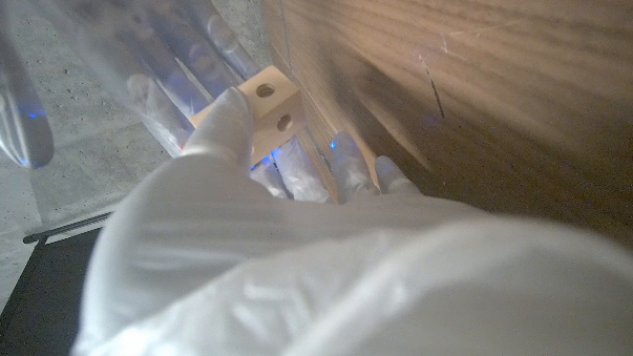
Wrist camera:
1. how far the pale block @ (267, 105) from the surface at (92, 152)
77.7 centimeters.
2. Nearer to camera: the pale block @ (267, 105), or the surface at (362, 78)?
The pale block @ (267, 105).
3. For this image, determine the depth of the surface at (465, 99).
11.9 centimeters.
